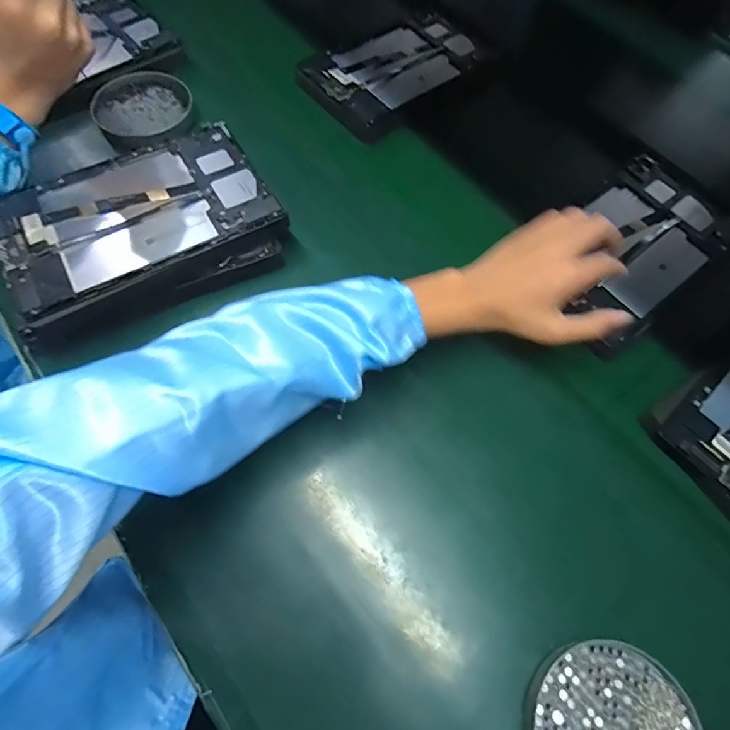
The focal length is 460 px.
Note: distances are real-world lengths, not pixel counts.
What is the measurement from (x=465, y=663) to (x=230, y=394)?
26.1 cm

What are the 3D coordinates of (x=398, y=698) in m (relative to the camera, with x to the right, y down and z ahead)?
(0.024, 0.237, 0.336)

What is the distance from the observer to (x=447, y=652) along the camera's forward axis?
34.4cm

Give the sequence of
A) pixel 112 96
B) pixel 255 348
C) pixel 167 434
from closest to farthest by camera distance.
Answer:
pixel 167 434, pixel 255 348, pixel 112 96

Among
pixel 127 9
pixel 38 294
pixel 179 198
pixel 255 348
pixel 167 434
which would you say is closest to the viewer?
pixel 167 434

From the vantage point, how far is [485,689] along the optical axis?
0.33 meters

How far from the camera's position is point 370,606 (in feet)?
1.17

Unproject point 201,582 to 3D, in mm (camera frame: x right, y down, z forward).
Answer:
(-126, 167, 368)

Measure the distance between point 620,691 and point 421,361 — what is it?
28.5 centimetres

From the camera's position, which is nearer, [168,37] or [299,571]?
[299,571]

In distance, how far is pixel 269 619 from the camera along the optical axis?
0.35 m

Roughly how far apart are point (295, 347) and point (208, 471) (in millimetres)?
95

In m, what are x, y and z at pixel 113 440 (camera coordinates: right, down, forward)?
(-0.125, 0.037, 0.236)

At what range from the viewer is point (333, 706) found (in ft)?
1.09

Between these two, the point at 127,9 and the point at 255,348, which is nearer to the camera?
the point at 255,348

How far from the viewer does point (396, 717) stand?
1.088 feet

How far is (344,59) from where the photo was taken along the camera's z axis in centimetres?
61.9

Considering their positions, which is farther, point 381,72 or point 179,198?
point 381,72

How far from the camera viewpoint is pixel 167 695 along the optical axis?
327 mm

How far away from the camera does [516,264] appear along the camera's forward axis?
0.39 m

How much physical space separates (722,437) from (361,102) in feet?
1.75

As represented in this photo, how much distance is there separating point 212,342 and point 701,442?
41.5 cm

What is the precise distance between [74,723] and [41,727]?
1.02 inches
